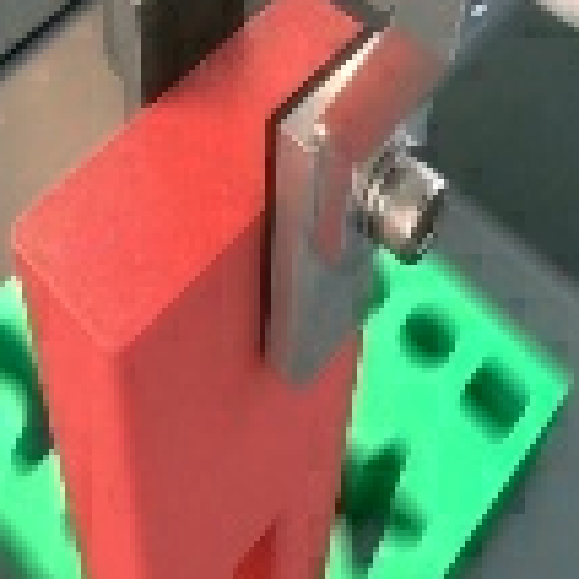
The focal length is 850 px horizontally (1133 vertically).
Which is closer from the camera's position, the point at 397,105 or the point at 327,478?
the point at 397,105

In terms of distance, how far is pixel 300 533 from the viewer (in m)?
0.207

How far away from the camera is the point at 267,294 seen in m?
0.146

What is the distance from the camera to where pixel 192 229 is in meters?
0.131

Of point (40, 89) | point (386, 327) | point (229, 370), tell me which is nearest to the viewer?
point (229, 370)

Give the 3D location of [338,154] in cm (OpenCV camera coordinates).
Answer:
(0.7, -1.4, 12.3)

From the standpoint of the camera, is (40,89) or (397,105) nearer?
(397,105)

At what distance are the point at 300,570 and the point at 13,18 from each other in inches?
17.44

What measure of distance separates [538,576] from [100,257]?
0.349 metres

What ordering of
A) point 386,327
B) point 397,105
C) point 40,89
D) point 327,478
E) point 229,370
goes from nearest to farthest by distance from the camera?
point 397,105 < point 229,370 < point 327,478 < point 386,327 < point 40,89

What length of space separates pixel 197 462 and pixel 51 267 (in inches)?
1.61

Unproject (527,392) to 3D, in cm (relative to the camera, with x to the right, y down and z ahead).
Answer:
(11.3, 3.8, 41.5)

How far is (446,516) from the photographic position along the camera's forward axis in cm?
37.7

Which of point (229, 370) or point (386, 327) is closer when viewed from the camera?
point (229, 370)

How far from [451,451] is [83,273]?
0.960 feet

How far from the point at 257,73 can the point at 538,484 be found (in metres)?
0.348

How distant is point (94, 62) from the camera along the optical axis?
0.577 metres

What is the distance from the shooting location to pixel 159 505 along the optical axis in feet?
0.486

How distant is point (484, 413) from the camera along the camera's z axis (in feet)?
1.437

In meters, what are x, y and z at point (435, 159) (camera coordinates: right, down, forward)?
(0.090, -0.059, 0.547)

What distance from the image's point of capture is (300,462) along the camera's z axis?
0.188m

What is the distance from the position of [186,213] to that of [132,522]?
0.043 meters

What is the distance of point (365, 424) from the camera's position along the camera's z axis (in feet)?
1.301
